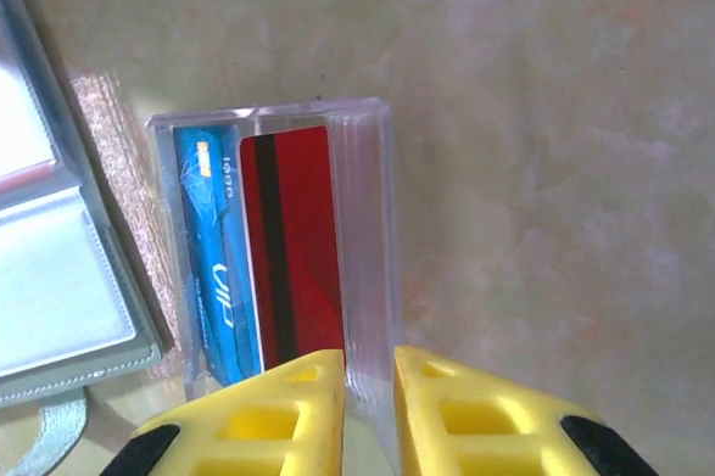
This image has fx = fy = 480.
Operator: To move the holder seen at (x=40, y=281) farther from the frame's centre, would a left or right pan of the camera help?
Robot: right
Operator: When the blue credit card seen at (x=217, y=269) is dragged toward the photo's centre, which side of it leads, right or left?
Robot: right
